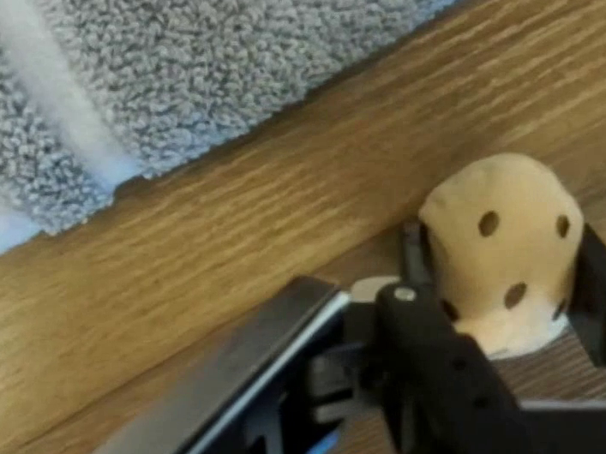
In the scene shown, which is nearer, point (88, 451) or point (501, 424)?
point (501, 424)

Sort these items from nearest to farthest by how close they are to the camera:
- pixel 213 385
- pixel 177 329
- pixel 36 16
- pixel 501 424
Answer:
pixel 501 424 < pixel 213 385 < pixel 36 16 < pixel 177 329

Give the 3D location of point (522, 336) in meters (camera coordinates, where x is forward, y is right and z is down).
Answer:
(0.149, 0.053, 0.027)

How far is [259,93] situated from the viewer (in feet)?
0.497

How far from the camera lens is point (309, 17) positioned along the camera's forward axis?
0.148 metres

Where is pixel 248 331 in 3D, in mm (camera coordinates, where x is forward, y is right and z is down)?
(117, -9, 19)

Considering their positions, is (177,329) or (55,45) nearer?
(55,45)

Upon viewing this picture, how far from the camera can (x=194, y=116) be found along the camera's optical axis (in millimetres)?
149

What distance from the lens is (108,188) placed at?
0.154 meters

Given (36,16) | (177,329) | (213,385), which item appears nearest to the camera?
(213,385)

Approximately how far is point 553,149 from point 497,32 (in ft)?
0.123

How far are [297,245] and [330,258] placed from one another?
10mm

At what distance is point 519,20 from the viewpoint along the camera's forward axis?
0.513ft

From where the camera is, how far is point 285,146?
0.167 meters

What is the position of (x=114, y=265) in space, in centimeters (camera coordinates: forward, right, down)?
(17.7, -4.9, 1.0)

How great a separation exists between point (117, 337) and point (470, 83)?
0.393ft

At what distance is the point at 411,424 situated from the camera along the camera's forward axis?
4.02 inches

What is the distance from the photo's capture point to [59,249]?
0.175 meters

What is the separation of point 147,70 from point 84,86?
0.013 m

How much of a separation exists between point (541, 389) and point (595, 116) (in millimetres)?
91

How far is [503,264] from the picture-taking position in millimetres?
142

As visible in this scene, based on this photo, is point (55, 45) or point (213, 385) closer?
point (213, 385)

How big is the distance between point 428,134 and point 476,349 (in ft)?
0.267
